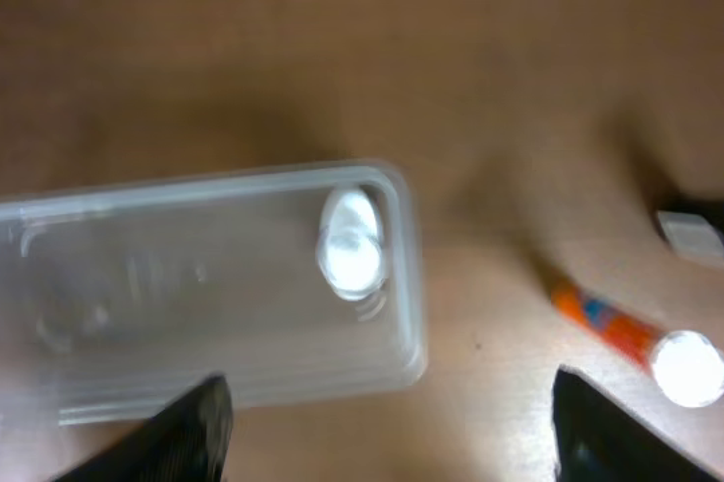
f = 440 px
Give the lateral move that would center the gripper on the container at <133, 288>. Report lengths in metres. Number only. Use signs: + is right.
-0.197

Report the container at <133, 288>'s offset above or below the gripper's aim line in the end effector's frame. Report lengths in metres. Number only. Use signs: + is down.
0.110

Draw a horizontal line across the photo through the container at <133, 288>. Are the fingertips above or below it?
below

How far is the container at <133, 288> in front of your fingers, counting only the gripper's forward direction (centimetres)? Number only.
22.9

